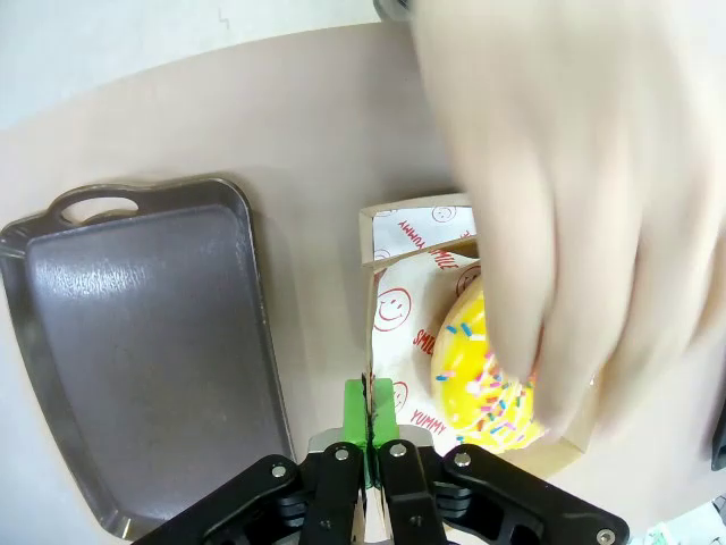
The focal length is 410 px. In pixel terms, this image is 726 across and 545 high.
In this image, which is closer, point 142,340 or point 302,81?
point 302,81

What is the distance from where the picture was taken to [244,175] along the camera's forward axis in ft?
0.969

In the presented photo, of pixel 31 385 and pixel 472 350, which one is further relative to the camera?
pixel 31 385

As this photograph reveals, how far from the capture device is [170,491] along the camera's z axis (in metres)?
0.366

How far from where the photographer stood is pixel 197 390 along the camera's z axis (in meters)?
0.333

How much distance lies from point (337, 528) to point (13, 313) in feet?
1.370

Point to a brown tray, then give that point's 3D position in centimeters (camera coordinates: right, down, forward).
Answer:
(148, 341), at (-18.8, 5.5, 32.4)

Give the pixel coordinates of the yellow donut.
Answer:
[474,377]

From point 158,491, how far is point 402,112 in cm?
44.2

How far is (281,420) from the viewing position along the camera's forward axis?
0.337 meters

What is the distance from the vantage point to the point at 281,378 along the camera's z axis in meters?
0.334

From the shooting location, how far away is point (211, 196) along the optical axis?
0.948 feet

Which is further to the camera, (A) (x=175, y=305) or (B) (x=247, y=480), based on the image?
(A) (x=175, y=305)

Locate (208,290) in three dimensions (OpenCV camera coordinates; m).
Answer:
(-0.122, 0.010, 0.311)

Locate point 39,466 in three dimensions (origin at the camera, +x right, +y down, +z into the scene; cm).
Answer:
(-43.2, 25.1, 38.2)

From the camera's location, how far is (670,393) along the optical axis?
333 mm

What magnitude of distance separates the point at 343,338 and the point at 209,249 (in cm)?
12.7

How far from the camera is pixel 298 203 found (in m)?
0.300

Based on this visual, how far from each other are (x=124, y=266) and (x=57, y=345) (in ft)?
0.440
